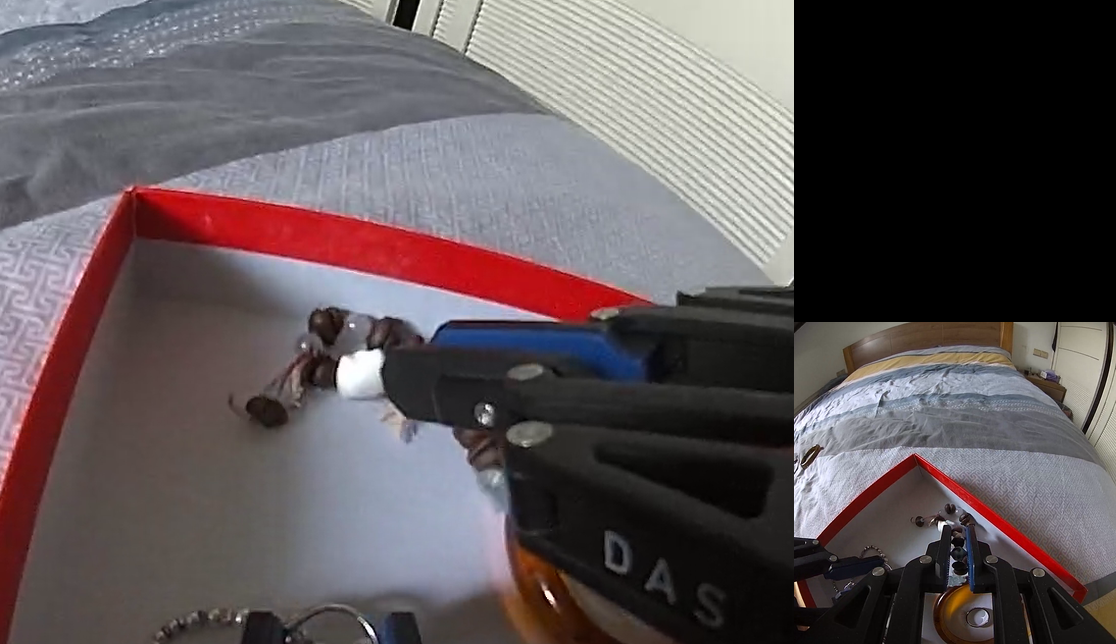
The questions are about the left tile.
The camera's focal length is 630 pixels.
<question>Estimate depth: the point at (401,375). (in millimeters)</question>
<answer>145 millimeters</answer>
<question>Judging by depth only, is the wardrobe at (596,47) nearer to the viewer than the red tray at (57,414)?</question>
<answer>no</answer>
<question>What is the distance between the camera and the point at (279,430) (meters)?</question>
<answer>0.150 meters</answer>
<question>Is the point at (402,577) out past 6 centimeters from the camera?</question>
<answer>yes</answer>
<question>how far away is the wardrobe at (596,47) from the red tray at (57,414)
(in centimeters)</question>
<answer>106.8 centimeters</answer>
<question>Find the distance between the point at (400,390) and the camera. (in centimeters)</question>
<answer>14.6 centimeters</answer>
